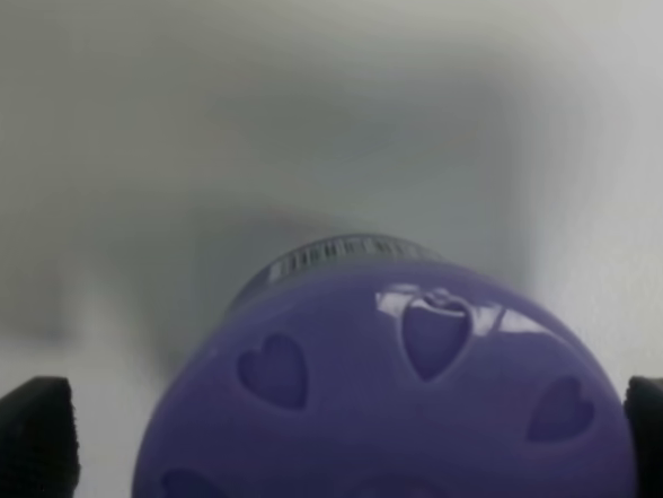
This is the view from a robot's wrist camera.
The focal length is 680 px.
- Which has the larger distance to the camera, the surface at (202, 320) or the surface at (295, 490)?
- It's the surface at (202, 320).
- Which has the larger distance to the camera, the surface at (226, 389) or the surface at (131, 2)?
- It's the surface at (131, 2).
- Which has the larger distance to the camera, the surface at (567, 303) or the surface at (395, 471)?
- It's the surface at (567, 303).
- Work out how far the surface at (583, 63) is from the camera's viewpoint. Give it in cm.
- 14.2cm.
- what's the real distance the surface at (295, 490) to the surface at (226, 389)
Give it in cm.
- Around 1.7cm, point to point.
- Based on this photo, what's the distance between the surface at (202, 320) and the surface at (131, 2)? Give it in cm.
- Roughly 6.4cm.
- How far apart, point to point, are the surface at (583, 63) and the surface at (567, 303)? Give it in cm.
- Approximately 5.1cm.
